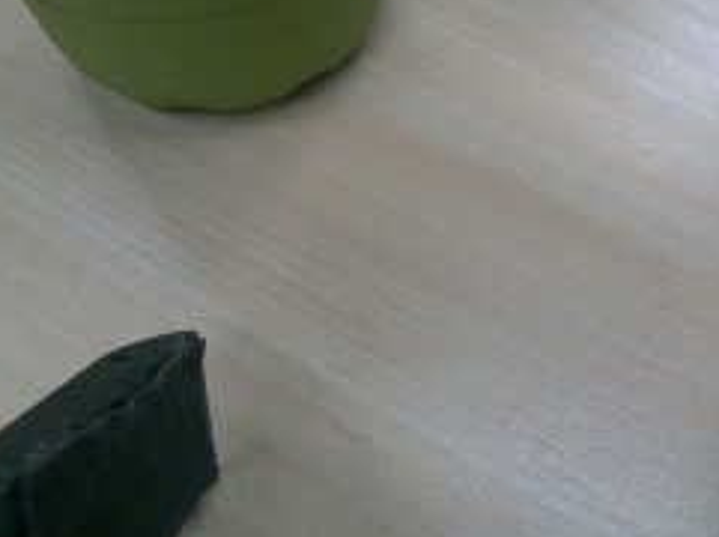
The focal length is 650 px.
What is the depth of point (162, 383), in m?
0.068
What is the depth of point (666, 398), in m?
0.104
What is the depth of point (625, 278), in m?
0.114
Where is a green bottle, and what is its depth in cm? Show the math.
Location: (198, 31)
Endpoints: (46, 31), (365, 31)
Apparent size = 365 - 46 = 319 px
Actual size ≈ 5.6 cm
Distance from the camera = focal length · actual size / apparent size = 650 · 5.6 / 319 = 11.4 cm
